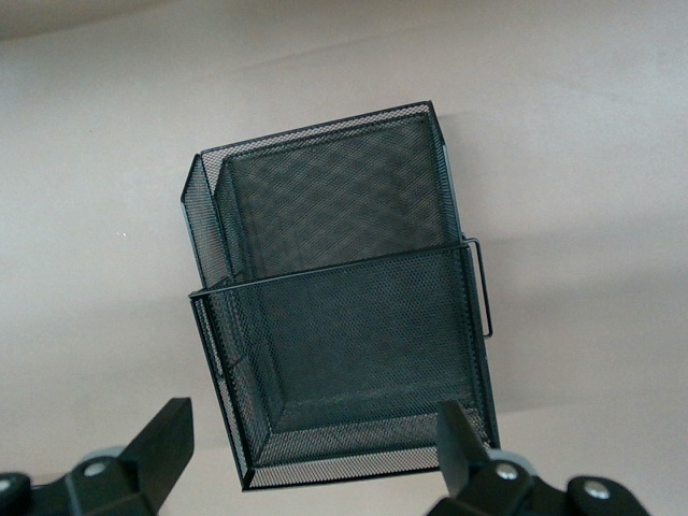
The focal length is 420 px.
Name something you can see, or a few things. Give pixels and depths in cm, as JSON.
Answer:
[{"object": "basket", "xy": [344, 301], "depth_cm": 51.1}]

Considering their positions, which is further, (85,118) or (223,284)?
(85,118)

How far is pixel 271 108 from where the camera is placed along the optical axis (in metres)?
0.486

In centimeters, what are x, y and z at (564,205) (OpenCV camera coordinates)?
(24.8, -6.1, 47.0)

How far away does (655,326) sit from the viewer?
0.482 metres

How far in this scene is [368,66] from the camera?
46.7 centimetres

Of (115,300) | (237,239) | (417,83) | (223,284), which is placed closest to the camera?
(223,284)

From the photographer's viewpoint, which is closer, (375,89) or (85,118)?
(375,89)

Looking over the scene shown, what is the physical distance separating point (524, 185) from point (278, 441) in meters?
0.399

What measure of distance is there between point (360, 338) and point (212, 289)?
214 mm

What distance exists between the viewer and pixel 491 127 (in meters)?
0.465

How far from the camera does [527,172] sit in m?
0.468

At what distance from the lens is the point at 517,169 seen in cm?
46.9

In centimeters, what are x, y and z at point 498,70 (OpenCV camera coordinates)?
(16.7, -20.8, 45.4)

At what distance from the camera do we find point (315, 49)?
18.52 inches

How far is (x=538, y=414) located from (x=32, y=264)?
26.94 inches

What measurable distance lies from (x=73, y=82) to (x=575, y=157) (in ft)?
1.971

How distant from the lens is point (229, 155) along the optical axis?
0.490 m
